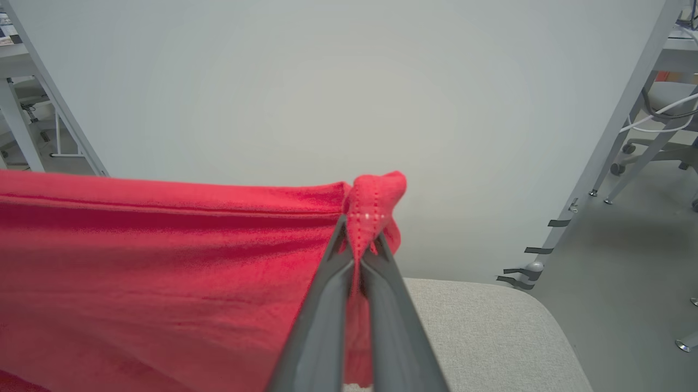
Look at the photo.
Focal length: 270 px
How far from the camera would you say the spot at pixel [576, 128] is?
47.3 centimeters
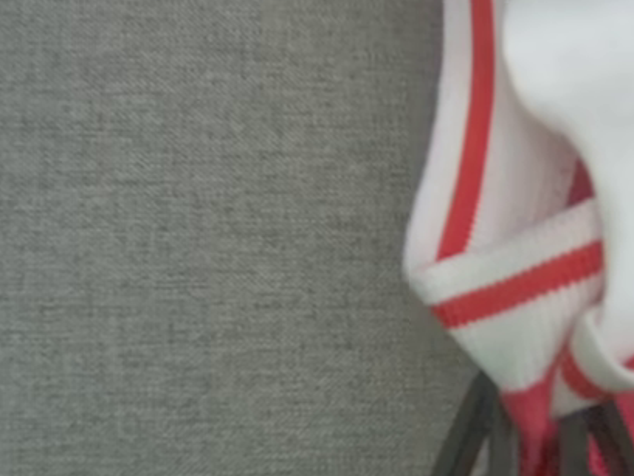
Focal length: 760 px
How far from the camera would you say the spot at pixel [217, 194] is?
16.4 centimeters
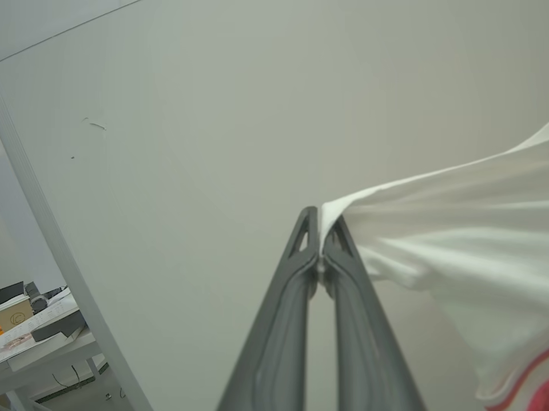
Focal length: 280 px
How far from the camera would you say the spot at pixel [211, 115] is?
35.5 centimeters
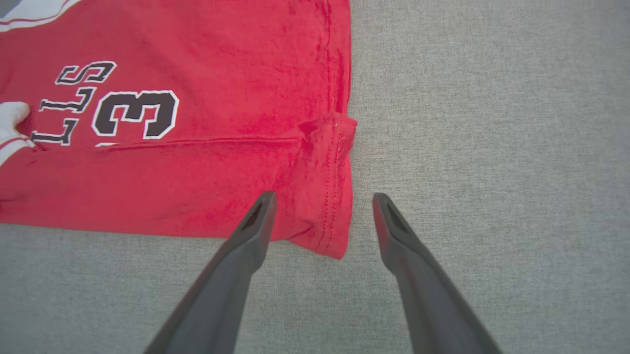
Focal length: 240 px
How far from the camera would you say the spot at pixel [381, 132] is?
17.7 centimeters
